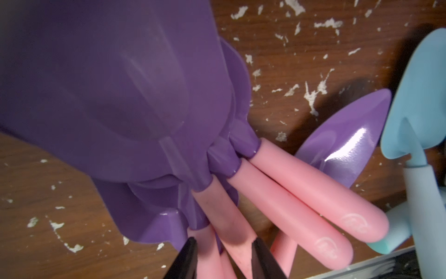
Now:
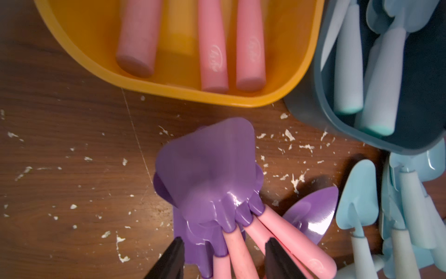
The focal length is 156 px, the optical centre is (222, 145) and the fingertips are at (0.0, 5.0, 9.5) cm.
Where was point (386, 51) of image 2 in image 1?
out of view
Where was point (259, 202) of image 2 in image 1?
[250, 135]
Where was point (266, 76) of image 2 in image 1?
out of view
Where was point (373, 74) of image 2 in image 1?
out of view
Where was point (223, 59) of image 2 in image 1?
out of view
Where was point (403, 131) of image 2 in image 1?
out of view
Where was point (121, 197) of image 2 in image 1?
[27, 167]
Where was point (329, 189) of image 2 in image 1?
[370, 96]
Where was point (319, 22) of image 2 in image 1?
out of view
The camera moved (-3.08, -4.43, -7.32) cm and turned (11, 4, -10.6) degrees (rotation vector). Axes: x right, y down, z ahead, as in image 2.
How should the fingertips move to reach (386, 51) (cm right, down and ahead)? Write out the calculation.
In image 1: out of view, so can't triangulate
Estimated depth ~ 16.1 cm
Right of the camera ~ 16.9 cm
Down from the camera ~ -9.2 cm
Offset = (right, down, depth) - fingertips = (16.9, -9.2, 16.1) - (0.0, 5.0, 9.5) = (16.9, -14.2, 6.6) cm
Between the fingers? no
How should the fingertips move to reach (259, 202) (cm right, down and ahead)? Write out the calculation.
In image 1: (250, 135)
Lens distortion: small, but non-square pixels can throw off triangulation
Estimated depth ~ 15.5 cm
Right of the camera ~ 3.7 cm
Down from the camera ~ 5.3 cm
Offset = (right, down, depth) - fingertips = (3.7, 5.3, 15.5) - (0.0, 5.0, 9.5) = (3.7, 0.3, 6.0) cm
Between the fingers? no
